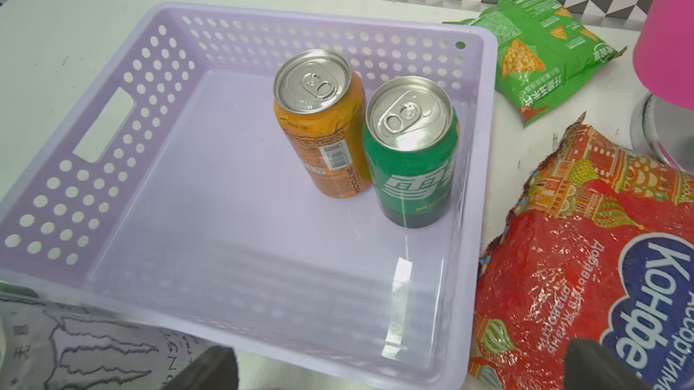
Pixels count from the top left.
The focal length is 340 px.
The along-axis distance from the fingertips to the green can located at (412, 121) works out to 14 cm.
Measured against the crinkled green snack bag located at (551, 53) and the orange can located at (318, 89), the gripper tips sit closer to the orange can.
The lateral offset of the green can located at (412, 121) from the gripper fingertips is 2 cm right.
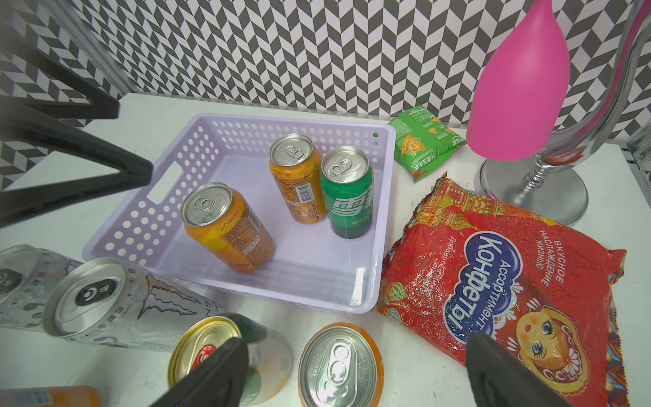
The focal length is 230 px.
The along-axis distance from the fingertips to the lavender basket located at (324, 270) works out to 18 cm.
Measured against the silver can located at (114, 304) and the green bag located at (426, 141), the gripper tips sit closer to the silver can.
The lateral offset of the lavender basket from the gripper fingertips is 3 cm left.
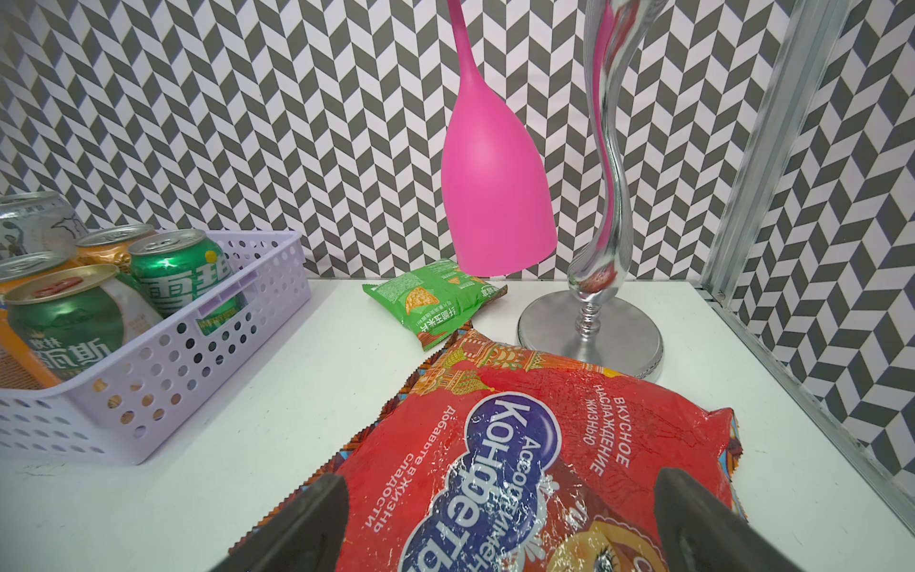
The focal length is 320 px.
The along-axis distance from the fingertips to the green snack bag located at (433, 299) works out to 26 cm.
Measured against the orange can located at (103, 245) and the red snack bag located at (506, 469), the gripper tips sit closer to the red snack bag.
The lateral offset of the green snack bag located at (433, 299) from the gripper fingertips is 6 cm left.
